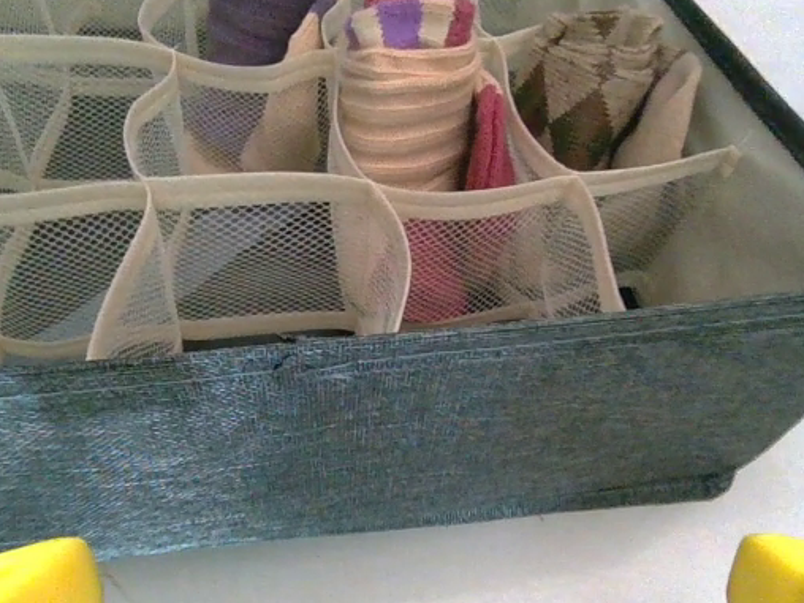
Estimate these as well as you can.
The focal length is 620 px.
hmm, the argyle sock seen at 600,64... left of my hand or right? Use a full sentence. For alignment with the argyle sock seen at 600,64, the direction of travel is right.
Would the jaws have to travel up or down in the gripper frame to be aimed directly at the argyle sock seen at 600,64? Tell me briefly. Move up.
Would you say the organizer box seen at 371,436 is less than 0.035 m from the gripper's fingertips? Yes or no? No.
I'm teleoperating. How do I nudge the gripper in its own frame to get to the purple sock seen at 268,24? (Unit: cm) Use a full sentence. Shift 5.5 cm to the left, 7.8 cm up and 20.1 cm forward.
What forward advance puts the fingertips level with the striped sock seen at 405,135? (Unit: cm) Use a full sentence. The forward distance from the fingertips along the gripper's axis to the striped sock seen at 405,135 is 14.3 cm.
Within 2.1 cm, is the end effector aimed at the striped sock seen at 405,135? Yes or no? No.
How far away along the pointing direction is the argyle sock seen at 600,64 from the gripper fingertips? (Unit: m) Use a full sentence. Counting only the direction the gripper points, the argyle sock seen at 600,64 is ahead of the jaw tips by 0.154 m.
